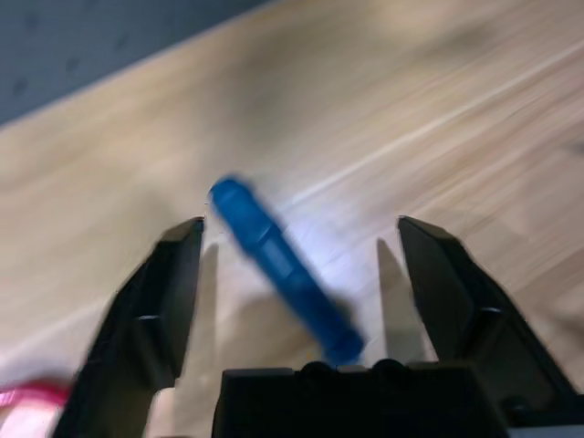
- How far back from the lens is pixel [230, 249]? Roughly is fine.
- About 16 centimetres from the camera.
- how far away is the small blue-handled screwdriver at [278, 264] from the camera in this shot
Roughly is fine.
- 14 centimetres.
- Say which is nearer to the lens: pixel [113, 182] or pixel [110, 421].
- Looks like pixel [110, 421].
